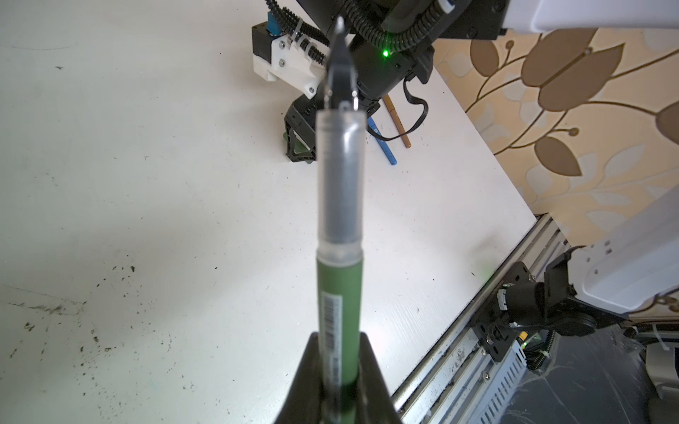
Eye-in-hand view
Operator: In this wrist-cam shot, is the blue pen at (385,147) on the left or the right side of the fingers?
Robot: Right
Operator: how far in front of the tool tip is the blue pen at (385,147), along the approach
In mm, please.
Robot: Roughly 382 millimetres
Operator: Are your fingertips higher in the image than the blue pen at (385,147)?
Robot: No
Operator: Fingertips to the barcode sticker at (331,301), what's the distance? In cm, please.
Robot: Roughly 4.5 centimetres
